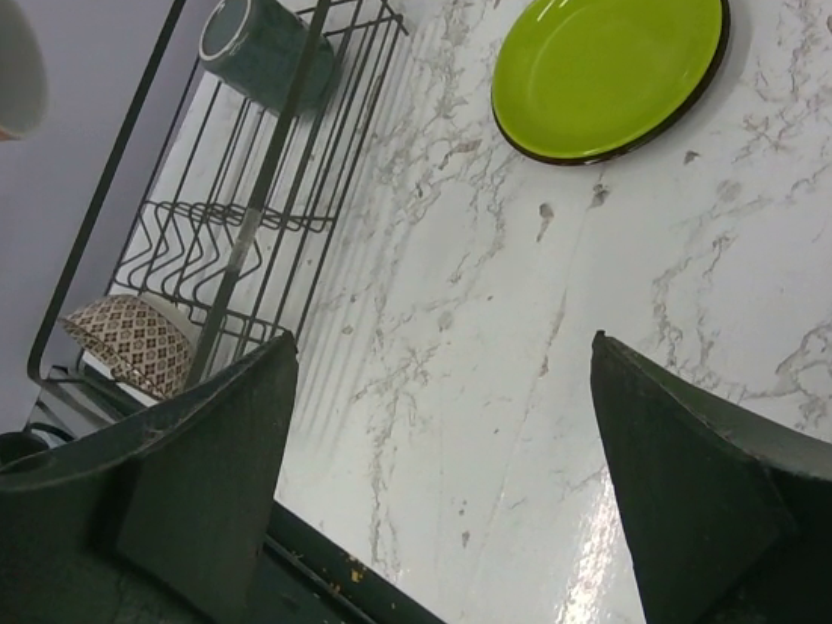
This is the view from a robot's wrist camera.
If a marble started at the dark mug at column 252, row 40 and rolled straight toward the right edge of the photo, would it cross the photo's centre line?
yes
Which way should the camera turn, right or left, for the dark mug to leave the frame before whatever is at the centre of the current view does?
right
